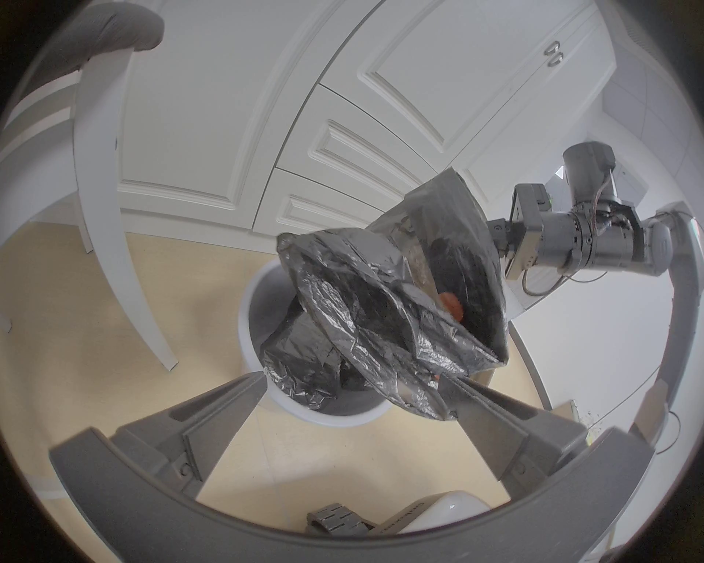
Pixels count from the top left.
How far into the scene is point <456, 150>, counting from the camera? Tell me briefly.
16in.
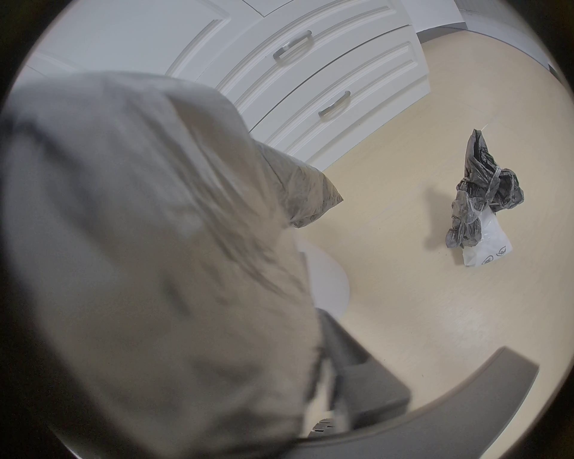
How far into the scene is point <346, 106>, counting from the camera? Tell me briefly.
13in.
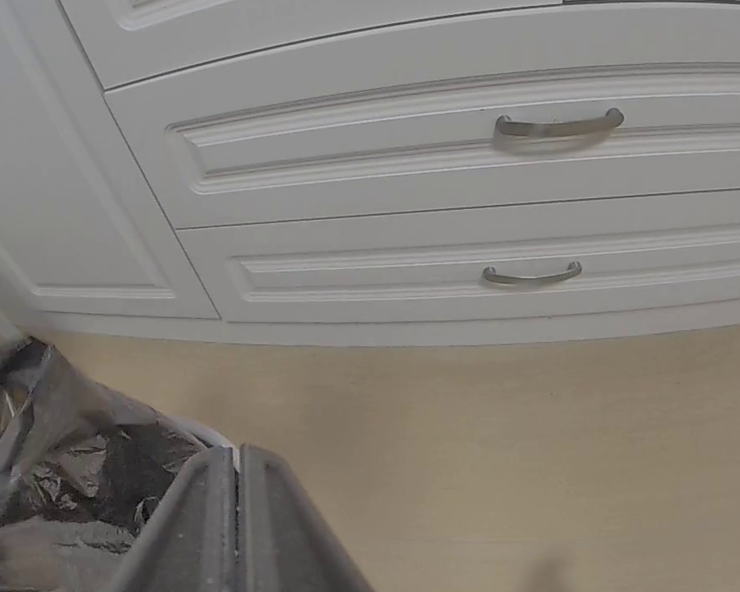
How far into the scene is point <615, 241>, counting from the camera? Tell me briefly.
18in.
